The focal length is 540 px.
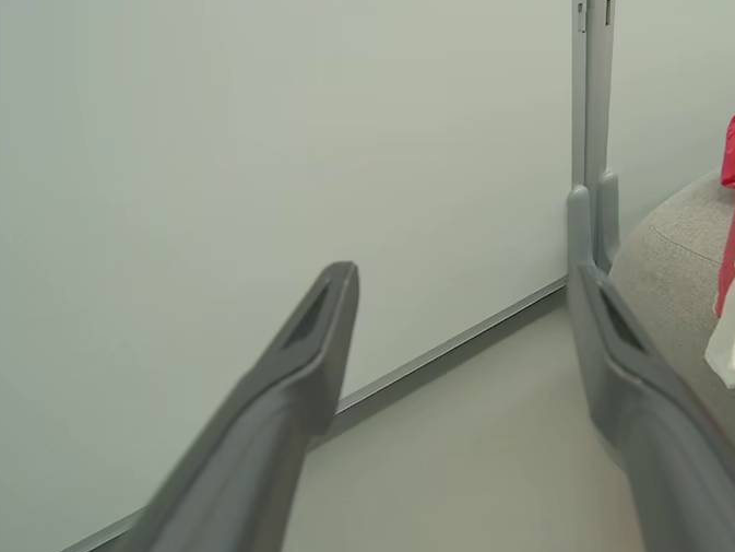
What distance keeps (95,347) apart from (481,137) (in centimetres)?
50.2

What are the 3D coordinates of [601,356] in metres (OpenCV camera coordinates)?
(0.038, 0.013, 0.081)

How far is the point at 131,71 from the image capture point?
0.480 metres

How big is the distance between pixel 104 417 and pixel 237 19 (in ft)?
1.416

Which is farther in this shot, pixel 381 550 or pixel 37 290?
pixel 381 550

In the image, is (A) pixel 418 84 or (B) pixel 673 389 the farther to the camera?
(A) pixel 418 84

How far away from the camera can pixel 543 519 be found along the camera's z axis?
624 mm

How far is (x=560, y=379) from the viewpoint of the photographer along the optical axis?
79.3 centimetres

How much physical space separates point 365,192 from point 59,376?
14.41 inches

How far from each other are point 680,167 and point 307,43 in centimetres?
74.1

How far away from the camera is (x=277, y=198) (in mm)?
591

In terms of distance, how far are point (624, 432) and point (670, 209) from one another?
21.01 inches

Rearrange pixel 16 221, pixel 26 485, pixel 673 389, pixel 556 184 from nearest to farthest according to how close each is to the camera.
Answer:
1. pixel 673 389
2. pixel 16 221
3. pixel 26 485
4. pixel 556 184

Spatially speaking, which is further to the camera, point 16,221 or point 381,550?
point 381,550

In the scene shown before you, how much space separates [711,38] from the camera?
2.622 feet

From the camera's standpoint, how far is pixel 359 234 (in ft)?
2.158

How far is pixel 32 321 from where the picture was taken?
1.755ft

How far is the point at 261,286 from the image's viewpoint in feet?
2.058

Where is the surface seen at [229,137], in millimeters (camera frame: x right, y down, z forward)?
(-133, -138, 542)

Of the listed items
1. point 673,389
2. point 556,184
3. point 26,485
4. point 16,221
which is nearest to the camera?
point 673,389

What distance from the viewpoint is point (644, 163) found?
85.1 cm

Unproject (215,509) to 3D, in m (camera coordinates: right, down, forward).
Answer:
(-0.017, 0.027, 0.066)

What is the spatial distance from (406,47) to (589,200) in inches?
15.80
